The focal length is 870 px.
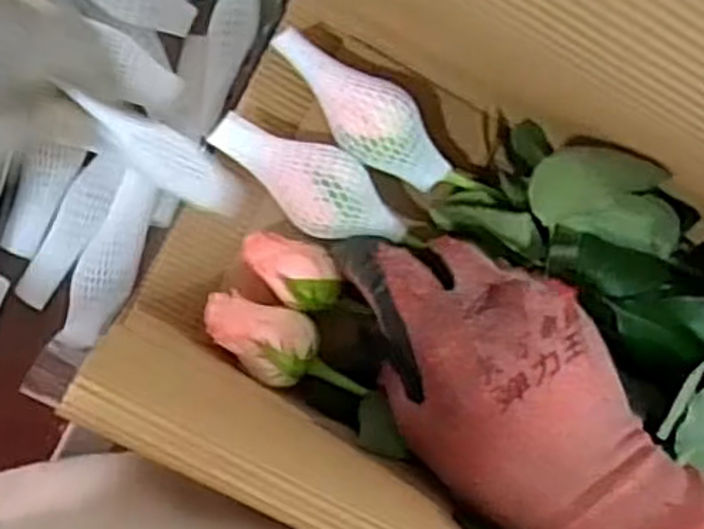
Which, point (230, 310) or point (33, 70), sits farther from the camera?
point (230, 310)

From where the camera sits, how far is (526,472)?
11.36 inches

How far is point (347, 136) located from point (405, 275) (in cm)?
6.6

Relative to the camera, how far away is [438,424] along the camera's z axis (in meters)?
0.301

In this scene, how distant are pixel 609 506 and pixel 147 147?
0.676 ft

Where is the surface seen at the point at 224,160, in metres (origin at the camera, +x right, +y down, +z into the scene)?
(-0.051, -0.041, 0.340)

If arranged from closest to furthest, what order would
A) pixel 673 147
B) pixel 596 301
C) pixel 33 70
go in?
pixel 33 70, pixel 673 147, pixel 596 301

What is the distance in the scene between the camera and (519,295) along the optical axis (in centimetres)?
29.7

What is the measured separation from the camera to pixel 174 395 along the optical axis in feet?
0.924

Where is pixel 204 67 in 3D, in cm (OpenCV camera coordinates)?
(-6.7, -8.9, 38.7)

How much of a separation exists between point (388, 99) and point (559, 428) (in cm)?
13.6

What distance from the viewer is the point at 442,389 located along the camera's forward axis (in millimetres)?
293

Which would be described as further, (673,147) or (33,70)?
(673,147)

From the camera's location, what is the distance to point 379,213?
1.121 ft

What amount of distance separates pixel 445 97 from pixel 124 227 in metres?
0.152

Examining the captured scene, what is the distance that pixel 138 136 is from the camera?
0.323 m

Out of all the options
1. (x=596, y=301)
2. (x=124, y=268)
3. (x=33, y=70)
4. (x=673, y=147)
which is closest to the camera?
(x=33, y=70)

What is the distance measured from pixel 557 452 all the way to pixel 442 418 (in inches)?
1.52

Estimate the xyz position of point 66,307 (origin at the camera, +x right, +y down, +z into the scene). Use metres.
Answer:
(-0.133, 0.020, 0.393)

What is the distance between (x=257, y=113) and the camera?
14.00 inches

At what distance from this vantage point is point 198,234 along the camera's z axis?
0.353 m

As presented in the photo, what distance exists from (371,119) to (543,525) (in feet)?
0.514

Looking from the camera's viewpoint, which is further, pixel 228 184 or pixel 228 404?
pixel 228 184
